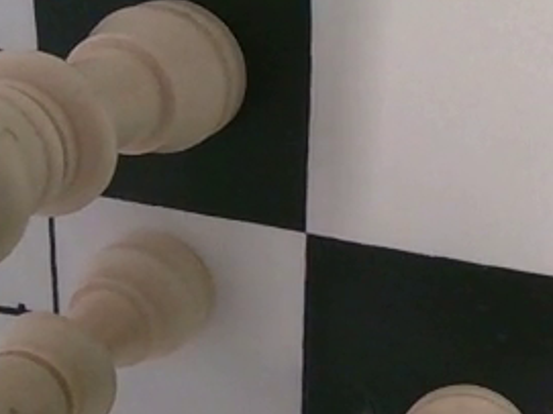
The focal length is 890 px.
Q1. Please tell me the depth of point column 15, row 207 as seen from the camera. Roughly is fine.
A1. 8 cm

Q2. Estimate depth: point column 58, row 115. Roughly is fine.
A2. 8 cm

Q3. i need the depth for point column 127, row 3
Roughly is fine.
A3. 11 cm

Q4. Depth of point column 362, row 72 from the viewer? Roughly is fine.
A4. 10 cm

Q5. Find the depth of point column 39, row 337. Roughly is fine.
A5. 10 cm

